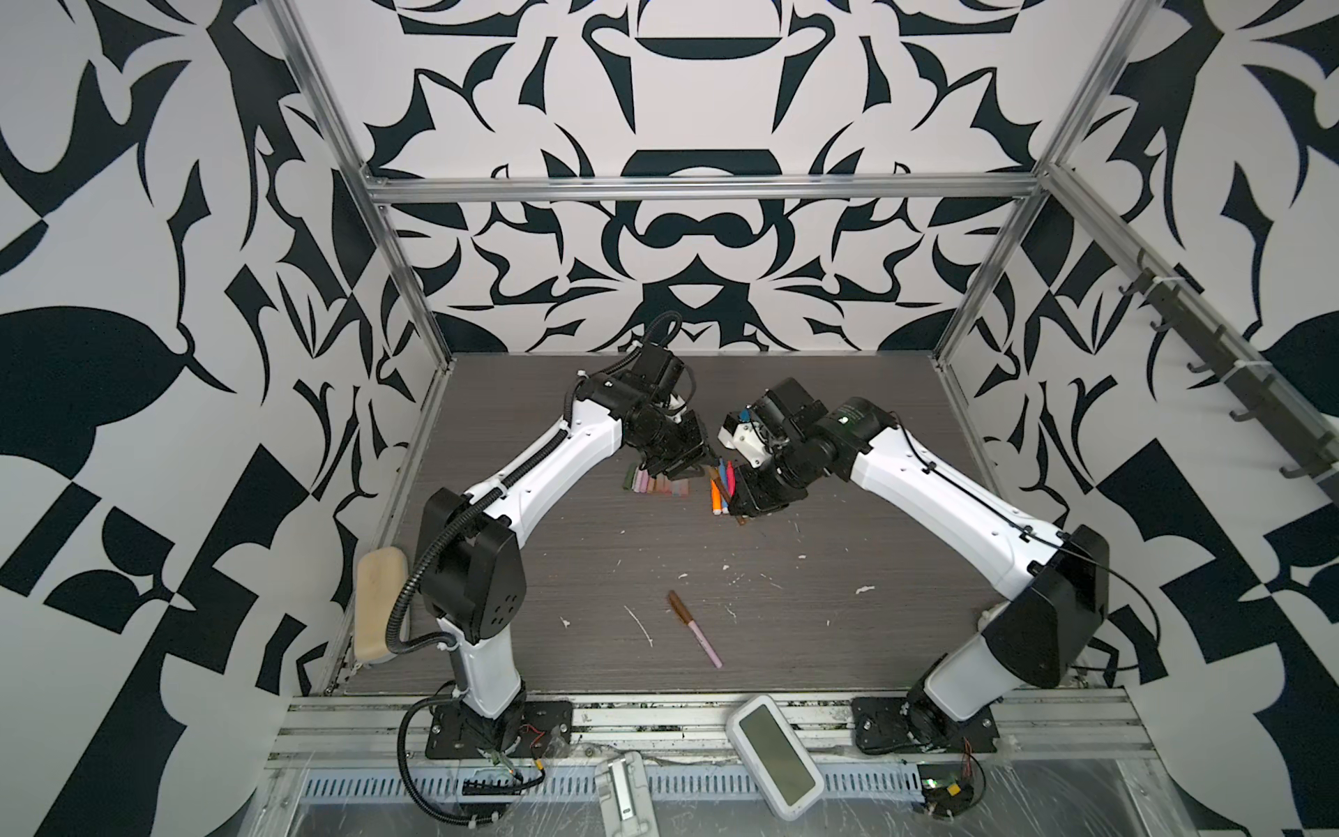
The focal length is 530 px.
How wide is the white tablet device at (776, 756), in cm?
8.1
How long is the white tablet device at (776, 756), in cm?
14.0
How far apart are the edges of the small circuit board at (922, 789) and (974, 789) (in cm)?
7.0
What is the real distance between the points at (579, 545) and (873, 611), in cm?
51.0
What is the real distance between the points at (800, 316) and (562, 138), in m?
0.62
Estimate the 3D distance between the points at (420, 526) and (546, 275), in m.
0.74
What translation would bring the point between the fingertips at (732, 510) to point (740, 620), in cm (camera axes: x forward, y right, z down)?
7.5, 2.1, 19.2
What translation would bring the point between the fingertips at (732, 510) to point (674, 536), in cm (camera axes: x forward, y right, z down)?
17.8, -8.4, 8.1
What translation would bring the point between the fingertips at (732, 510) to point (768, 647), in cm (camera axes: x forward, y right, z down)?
4.7, 6.1, 22.3
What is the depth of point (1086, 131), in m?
0.86
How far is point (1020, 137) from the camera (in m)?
0.90
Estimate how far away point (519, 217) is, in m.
1.01
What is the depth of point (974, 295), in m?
1.12
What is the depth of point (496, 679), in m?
0.61
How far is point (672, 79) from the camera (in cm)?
82.6
